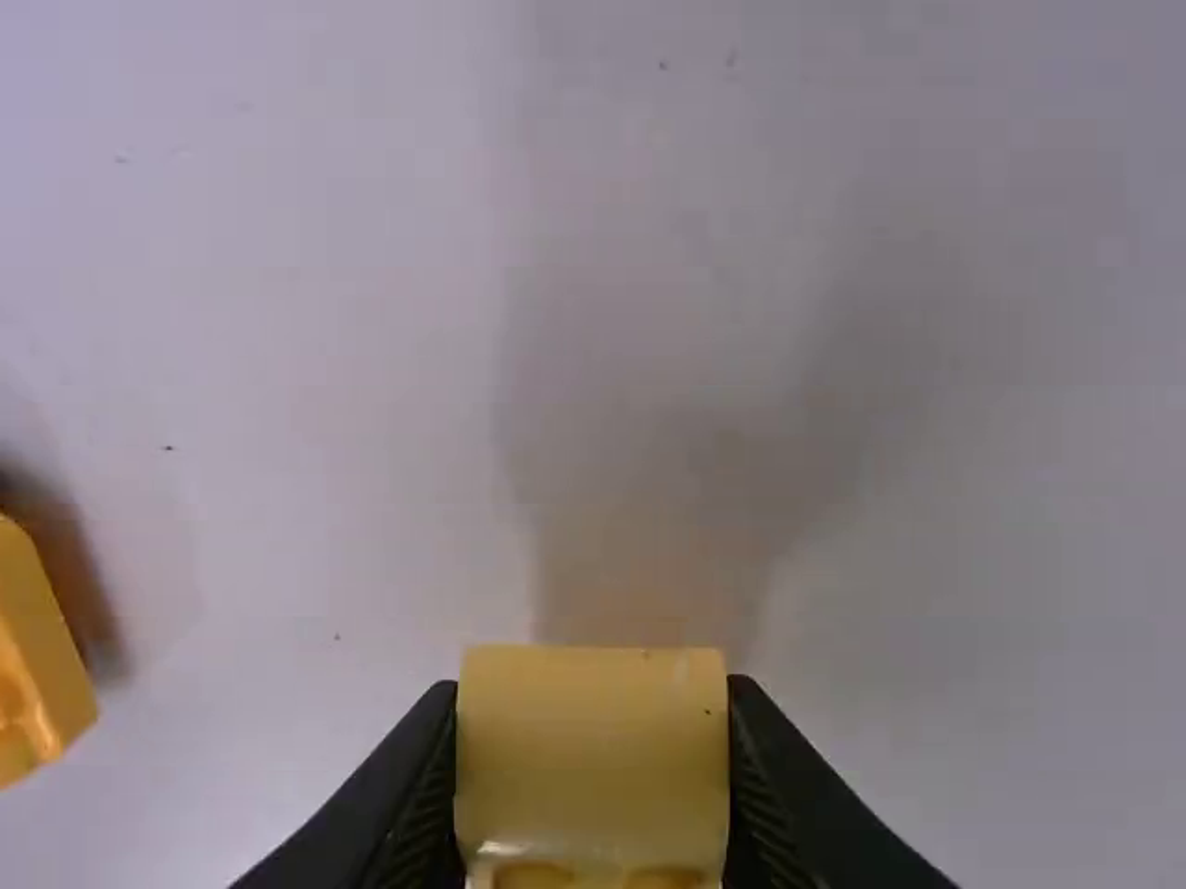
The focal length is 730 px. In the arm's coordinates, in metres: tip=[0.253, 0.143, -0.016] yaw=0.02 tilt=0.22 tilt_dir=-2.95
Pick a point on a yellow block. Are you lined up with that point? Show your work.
Yellow block: at (593, 751)
Where the gripper would land: (600, 719)
Offset right in the picture ≈ 0.002 m
Offset up in the picture ≈ 0.006 m (measured in the arm's xy plane; from this camera angle, the point appears below the landing spot)
Picture right, in the arm's axes = (cos(yaw), sin(yaw)) = (cos(0.02), sin(0.02)) = (1.000, 0.020)
Picture up, in the arm's axes = (-sin(yaw), cos(yaw)) = (-0.020, 1.000)
Move = offset right · picture right + offset up · picture up = 0.002 · (1.000, 0.020) + 0.006 · (-0.020, 1.000) = (0.002, 0.006) m
New position = tip + move = (0.253, 0.143) + (0.002, 0.006) = (0.255, 0.149) m
Distance to move = √(0.002² + 0.006²) = 0.006 m
Lined up (within 0.02 m)? 0.006 < 0.02, so yes
